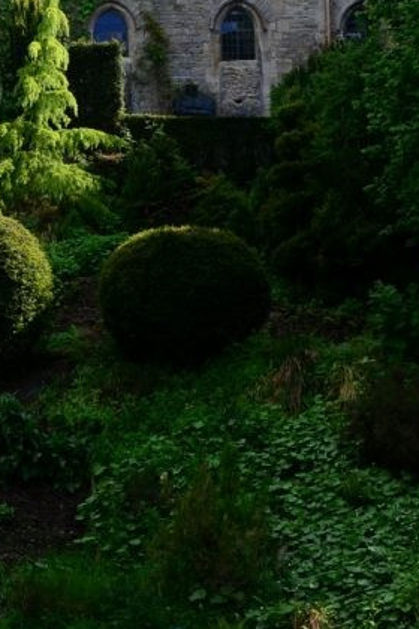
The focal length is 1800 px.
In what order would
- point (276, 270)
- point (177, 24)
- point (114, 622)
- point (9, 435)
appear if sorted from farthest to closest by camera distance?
point (177, 24) > point (276, 270) > point (9, 435) > point (114, 622)

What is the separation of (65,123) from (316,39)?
31.2ft

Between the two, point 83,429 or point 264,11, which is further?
point 264,11

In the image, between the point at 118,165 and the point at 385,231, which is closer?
the point at 385,231

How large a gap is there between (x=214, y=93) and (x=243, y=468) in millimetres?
19544

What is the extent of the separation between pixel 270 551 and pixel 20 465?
382 cm

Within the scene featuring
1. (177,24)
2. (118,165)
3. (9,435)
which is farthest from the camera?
(177,24)

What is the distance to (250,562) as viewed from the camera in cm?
1797

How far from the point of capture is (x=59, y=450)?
69.1 feet

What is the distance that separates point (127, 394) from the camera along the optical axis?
22245 millimetres

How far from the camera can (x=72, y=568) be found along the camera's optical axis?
60.6ft

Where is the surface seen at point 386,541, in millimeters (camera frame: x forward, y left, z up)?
(18092, -1754, -2241)

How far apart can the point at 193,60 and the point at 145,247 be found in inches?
636

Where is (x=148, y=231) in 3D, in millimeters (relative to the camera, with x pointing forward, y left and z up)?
(23479, 790, 1082)

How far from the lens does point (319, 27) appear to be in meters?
38.8

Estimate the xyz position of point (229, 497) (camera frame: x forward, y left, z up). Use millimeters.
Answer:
(19062, -209, -1917)

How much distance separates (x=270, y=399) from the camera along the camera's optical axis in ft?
70.2

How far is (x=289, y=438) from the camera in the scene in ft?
67.1

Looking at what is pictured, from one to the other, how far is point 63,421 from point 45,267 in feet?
9.50

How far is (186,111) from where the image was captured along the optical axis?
37.7 metres

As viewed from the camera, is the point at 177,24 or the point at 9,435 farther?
the point at 177,24

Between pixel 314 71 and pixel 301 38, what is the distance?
126 inches

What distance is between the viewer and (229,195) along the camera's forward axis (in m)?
27.2
